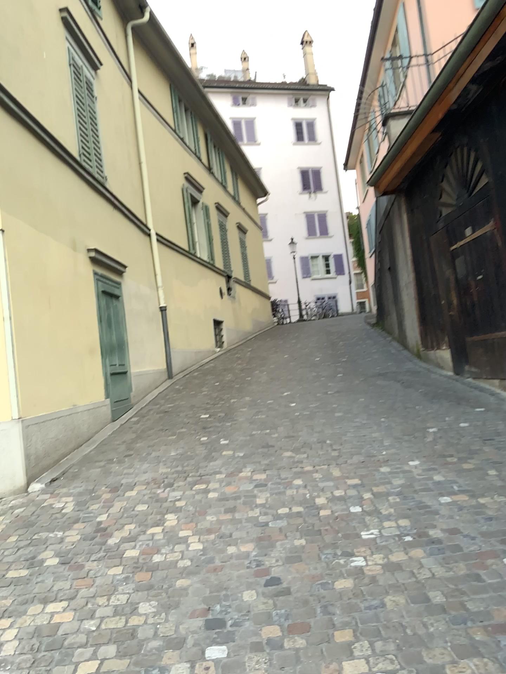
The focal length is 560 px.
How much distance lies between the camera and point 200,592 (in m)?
2.83

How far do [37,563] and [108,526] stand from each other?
1.76 ft

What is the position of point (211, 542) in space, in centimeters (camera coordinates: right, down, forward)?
(-26, 124, 338)

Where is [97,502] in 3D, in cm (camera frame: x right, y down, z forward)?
(-117, 125, 420)

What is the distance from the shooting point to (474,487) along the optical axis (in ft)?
12.5

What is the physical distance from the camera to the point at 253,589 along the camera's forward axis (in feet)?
9.20

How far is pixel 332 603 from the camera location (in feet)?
8.59

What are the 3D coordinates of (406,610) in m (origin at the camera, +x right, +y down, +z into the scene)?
(0.67, 1.22, 2.50)

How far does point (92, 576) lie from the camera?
3.08 metres

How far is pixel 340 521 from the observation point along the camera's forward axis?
3.51m

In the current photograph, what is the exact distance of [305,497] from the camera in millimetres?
3971

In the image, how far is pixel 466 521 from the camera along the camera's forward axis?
332 cm

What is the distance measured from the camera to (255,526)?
3553 mm

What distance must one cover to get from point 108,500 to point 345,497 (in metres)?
1.77
